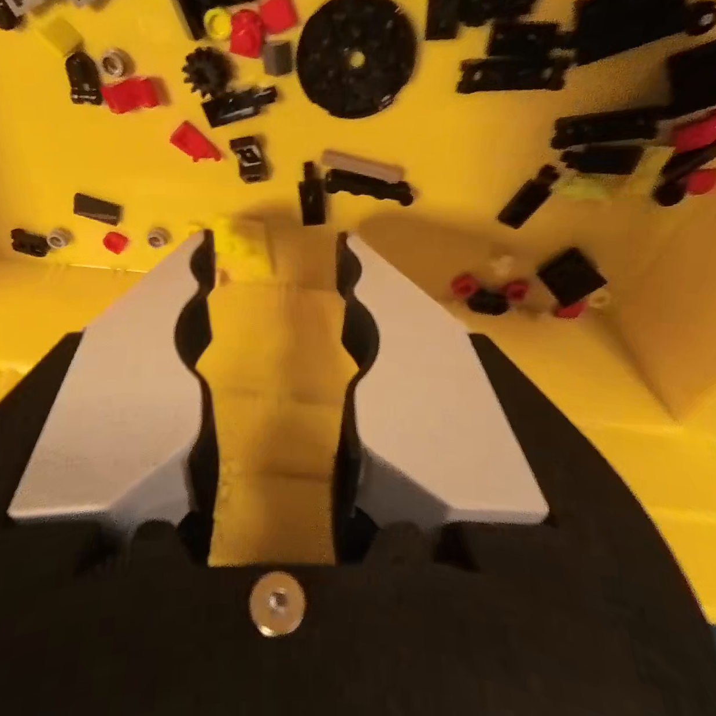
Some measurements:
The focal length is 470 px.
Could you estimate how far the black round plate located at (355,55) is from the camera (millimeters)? Approximately 119 millimeters.
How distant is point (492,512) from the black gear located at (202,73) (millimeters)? About 124 millimeters, straight-line.
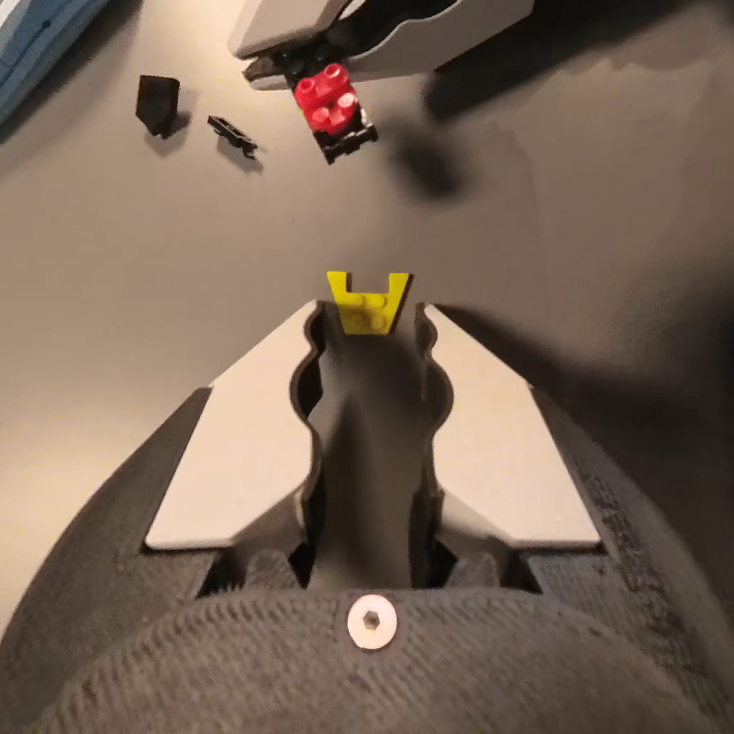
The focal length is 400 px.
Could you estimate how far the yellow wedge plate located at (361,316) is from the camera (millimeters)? Approximately 152 millimeters.
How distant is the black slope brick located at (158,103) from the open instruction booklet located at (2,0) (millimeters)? About 61 millimeters, straight-line.
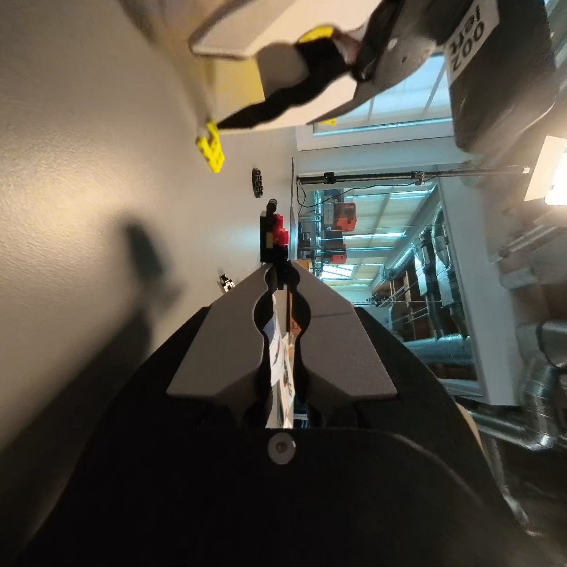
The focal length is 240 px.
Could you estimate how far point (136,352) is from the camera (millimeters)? Approximately 96 millimeters.
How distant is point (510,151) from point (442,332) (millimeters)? About 2794 millimeters, straight-line.
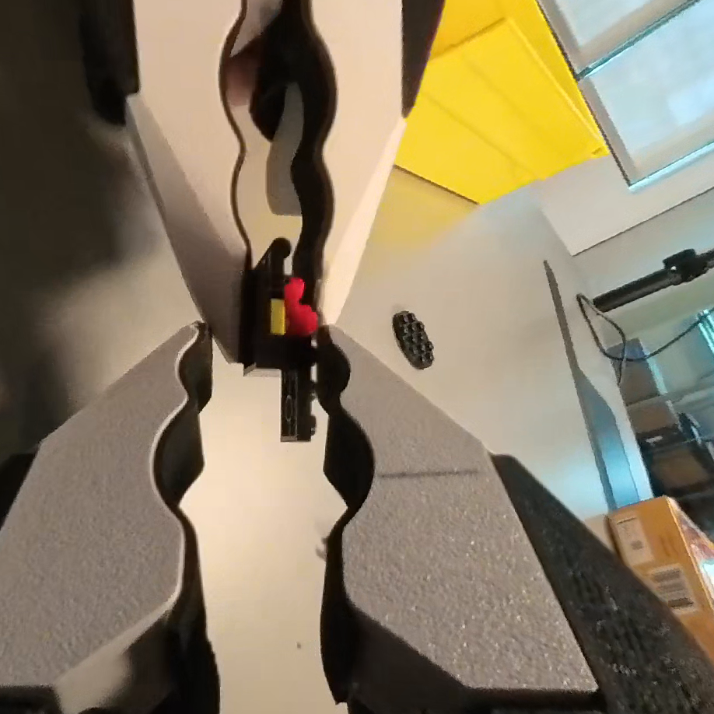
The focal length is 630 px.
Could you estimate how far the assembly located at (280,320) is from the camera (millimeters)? Approximately 142 millimeters.
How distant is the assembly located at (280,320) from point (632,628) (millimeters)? About 92 millimeters, straight-line.
